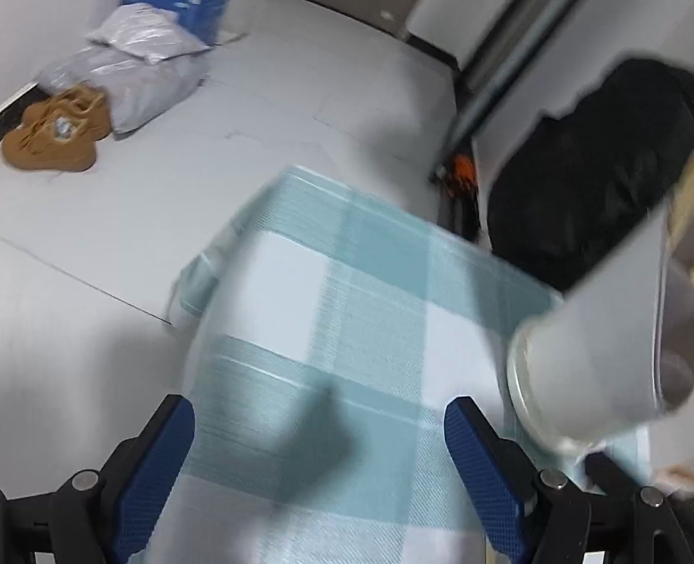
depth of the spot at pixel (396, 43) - 192.3 cm
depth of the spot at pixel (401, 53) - 183.9 cm
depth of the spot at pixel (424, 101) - 152.0 cm
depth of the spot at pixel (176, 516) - 12.4 cm
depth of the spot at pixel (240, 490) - 14.3 cm
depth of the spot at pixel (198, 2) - 81.0 cm
